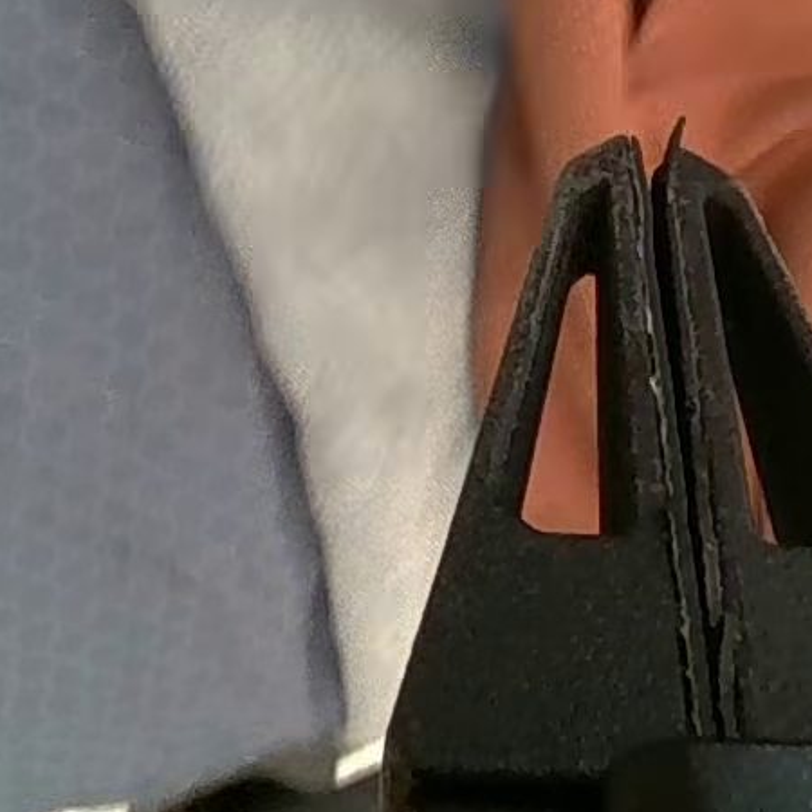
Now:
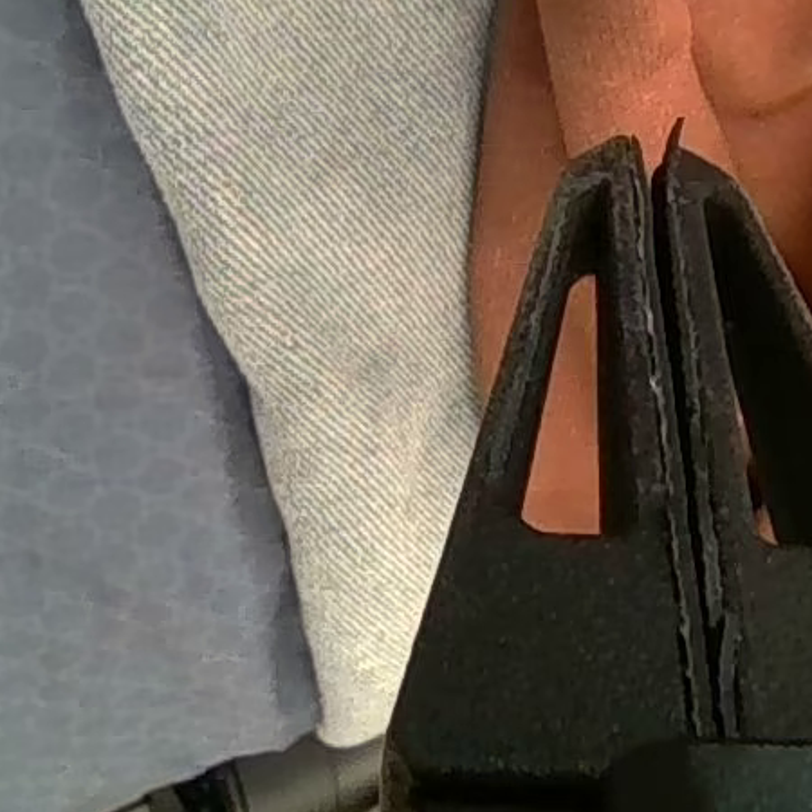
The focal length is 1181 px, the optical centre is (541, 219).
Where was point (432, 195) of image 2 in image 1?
[442, 265]
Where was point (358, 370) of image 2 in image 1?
[381, 404]
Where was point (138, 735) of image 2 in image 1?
[196, 712]
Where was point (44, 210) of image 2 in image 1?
[145, 270]
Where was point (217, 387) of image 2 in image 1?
[269, 416]
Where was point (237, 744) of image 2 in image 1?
[272, 730]
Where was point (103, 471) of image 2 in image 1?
[181, 480]
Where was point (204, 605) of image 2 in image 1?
[255, 599]
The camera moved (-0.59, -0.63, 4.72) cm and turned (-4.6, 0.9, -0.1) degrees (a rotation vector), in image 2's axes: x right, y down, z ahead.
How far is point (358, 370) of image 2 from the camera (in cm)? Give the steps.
Same point in image 1: (381, 404)
Lens distortion: small
Corrected for the turn = (381, 404) rotated by (4.6, -0.9, 0.1) degrees = (363, 308)
Disparity in y = 308 - 370 = -62 px
Pixels from centre = 308 - 219 = 89 px
Depth = (focal length * move down - pixels from centre * move ahead) / disparity = (1181 * (-0.63) - 89 * 4.72) / (-62) = (-744.03 - 420.08) / (-62) = -1164.11 / (-62) = 18.8 cm
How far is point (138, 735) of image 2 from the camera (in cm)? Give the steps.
Same point in image 1: (196, 712)
Lens distortion: small
Corrected for the turn = (196, 712) rotated by (4.6, -0.9, 0.1) degrees = (185, 605)
Disparity in y = 605 - 735 = -130 px
Pixels from centre = 605 - 219 = 386 px
Depth = (focal length * move down - pixels from centre * move ahead) / disparity = (1181 * (-0.63) - 386 * 4.72) / (-130) = (-744.03 - 1821.92) / (-130) = -2565.95 / (-130) = 19.7 cm
